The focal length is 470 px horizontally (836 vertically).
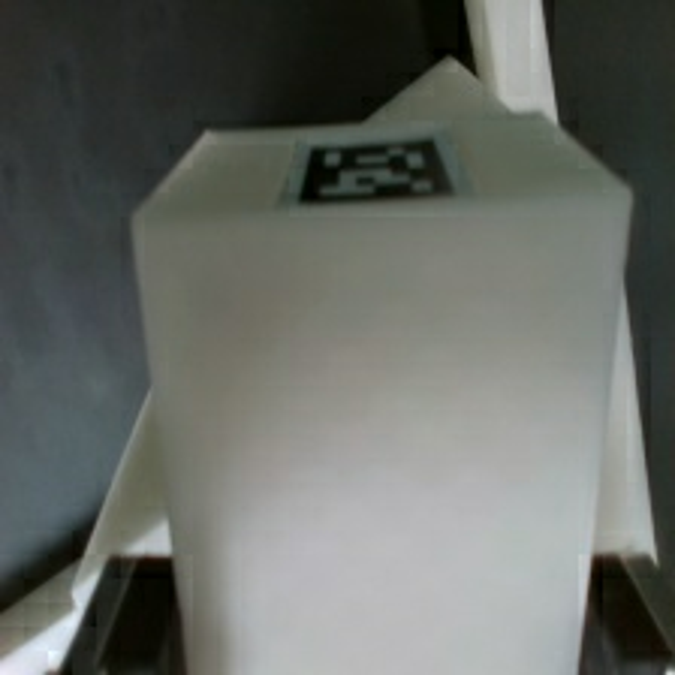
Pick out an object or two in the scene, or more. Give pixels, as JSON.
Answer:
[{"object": "block", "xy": [363, 393]}, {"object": "shell", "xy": [384, 402]}]

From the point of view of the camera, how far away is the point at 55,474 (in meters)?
0.252

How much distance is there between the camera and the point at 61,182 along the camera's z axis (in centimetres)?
21.8

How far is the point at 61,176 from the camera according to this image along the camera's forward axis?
0.218m

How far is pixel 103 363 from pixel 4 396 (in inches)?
2.08

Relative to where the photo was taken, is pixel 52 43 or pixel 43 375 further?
pixel 43 375

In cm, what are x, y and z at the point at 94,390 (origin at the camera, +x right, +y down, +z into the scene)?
(-12.5, 1.7, 24.2)

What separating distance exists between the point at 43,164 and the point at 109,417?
7.5cm

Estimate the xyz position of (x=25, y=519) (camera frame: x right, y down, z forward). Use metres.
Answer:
(-0.171, 0.057, 0.258)

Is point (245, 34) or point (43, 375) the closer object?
point (245, 34)

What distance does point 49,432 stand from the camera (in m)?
0.247

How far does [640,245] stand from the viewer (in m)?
0.232

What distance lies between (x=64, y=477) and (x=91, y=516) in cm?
1.8

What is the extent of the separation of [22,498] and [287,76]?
191mm

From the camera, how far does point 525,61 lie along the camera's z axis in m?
0.181

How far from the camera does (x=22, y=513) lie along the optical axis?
0.257 meters

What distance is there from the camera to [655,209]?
9.00 inches
